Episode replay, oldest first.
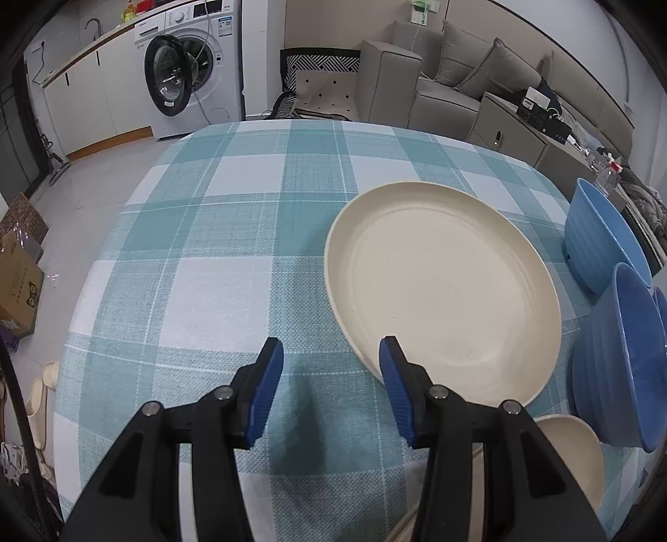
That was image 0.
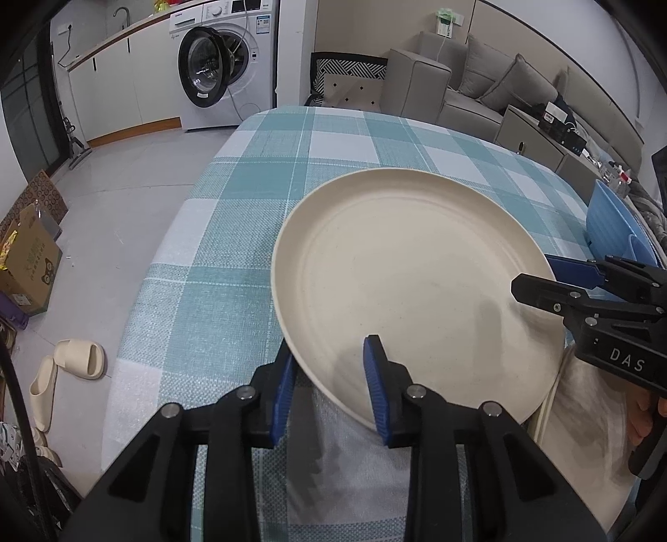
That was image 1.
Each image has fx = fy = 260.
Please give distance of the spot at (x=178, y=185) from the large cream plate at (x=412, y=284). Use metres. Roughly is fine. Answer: 1.15
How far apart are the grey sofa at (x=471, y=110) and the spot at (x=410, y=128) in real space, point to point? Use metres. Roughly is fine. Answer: 0.98
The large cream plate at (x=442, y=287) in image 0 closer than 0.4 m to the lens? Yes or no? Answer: yes
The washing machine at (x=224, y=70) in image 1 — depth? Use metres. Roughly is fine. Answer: 0.79
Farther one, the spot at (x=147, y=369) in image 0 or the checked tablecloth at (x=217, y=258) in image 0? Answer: checked tablecloth at (x=217, y=258) in image 0
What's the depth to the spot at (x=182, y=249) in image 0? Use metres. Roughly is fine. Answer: 0.18
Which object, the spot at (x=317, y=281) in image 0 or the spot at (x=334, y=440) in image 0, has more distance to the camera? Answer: spot at (x=317, y=281) in image 0
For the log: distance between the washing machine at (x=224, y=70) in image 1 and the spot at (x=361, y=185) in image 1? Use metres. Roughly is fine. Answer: 1.15
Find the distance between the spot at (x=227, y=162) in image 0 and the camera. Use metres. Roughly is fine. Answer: 0.25
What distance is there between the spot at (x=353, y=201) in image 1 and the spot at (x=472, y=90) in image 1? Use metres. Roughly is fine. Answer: 1.69
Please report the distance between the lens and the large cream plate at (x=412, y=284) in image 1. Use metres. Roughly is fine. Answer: 0.16
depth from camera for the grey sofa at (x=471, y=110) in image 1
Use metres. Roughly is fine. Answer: 0.91
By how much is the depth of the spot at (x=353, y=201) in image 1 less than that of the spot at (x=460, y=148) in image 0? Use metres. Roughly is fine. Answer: 0.14
